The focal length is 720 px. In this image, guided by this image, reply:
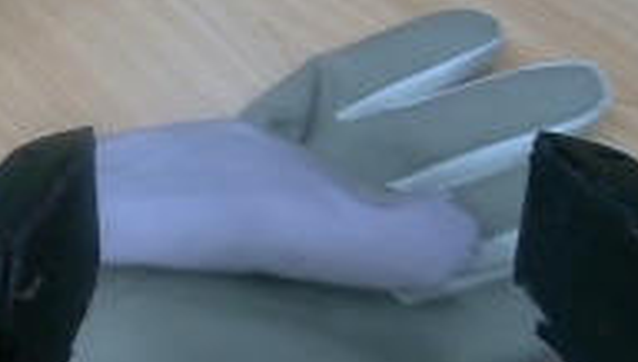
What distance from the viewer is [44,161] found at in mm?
87

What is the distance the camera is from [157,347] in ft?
0.61

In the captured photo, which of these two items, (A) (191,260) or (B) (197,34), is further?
(B) (197,34)

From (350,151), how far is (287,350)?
66 millimetres

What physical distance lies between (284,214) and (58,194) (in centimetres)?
10.7

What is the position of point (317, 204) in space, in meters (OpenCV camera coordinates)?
(-0.001, 0.006, 0.189)

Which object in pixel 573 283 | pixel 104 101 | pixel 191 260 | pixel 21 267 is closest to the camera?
pixel 21 267

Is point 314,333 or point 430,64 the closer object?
point 314,333

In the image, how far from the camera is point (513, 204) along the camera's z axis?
21.9 centimetres

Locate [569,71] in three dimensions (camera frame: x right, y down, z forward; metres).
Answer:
(0.079, -0.035, 0.238)

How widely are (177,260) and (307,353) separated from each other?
4.2 centimetres

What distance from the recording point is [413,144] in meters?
0.23

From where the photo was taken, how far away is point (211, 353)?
0.618 ft

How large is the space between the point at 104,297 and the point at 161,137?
0.05 metres

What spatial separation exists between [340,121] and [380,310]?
6.2 cm

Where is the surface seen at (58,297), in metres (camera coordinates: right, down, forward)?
(-0.030, 0.013, 0.081)

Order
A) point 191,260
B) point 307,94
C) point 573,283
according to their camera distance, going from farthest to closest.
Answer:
point 307,94, point 191,260, point 573,283

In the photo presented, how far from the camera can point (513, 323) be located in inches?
8.01

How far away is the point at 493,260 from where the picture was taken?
210mm

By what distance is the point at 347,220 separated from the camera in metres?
0.19

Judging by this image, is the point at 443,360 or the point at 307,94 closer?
the point at 443,360

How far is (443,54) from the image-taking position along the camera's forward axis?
0.792ft

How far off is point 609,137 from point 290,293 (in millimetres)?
128
